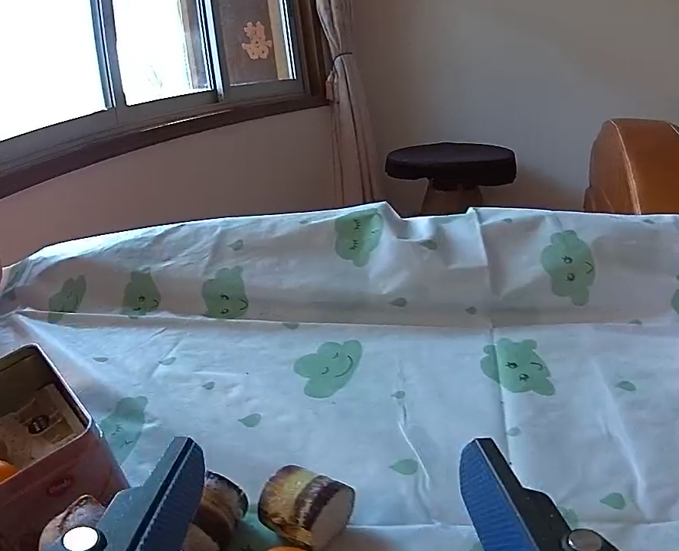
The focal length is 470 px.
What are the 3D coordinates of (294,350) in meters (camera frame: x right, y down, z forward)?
(-0.033, 0.054, 0.336)

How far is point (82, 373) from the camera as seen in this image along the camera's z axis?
1.066 ft

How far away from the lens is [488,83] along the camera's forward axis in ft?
7.196

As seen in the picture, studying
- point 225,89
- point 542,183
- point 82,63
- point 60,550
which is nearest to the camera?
point 60,550

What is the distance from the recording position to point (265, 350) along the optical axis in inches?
13.36

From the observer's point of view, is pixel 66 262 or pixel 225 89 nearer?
pixel 66 262

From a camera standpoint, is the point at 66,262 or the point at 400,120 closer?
the point at 66,262

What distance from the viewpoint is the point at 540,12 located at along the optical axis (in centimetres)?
191.2

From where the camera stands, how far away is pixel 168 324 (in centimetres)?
38.8

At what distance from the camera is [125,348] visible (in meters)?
0.357

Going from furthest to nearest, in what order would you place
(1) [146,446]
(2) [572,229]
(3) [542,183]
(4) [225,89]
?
1. (3) [542,183]
2. (4) [225,89]
3. (2) [572,229]
4. (1) [146,446]

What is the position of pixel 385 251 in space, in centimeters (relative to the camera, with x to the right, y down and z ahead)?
(3.7, -2.0, 38.0)

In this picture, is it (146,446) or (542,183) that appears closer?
(146,446)

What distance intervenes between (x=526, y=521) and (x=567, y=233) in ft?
1.077

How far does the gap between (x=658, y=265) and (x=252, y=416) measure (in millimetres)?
335

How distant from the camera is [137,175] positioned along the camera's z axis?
1.434 m

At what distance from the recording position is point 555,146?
214.6 centimetres

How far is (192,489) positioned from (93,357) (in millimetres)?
296

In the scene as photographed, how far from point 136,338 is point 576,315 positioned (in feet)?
1.172

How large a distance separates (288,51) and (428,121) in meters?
0.825

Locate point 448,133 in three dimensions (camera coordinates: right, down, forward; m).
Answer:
(0.579, -0.766, 2.395)

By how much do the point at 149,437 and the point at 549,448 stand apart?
0.228 meters

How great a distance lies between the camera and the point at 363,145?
7.780 feet
